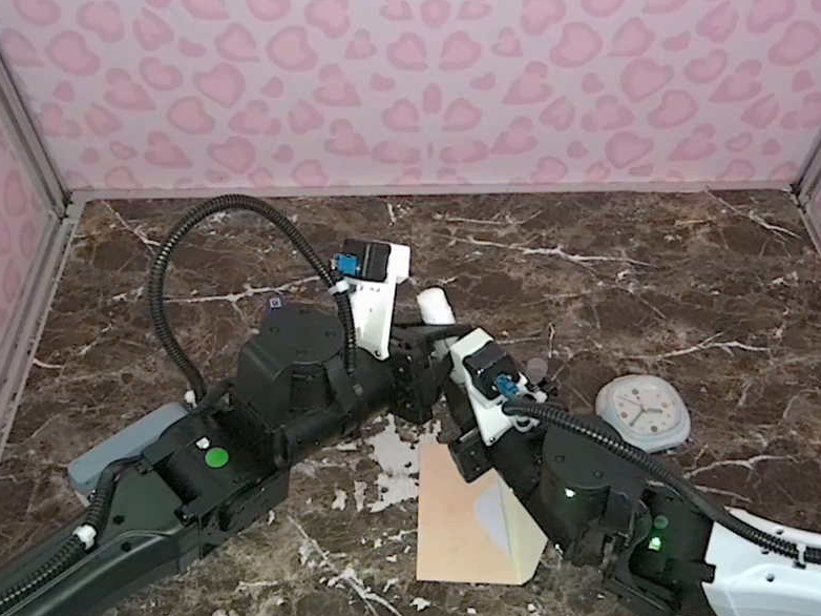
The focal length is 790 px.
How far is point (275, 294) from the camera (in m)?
1.100
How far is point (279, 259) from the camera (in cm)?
115.6
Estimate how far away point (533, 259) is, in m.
1.155
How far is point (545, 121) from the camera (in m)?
1.179
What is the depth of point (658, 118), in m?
1.177
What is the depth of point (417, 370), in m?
0.604
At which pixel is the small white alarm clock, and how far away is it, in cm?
(649, 414), 95.2 cm
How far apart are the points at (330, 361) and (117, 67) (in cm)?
74.5
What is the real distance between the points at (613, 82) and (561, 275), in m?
0.287
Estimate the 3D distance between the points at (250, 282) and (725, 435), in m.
0.661
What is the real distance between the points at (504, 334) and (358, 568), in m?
0.363
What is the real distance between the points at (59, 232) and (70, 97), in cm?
22.4
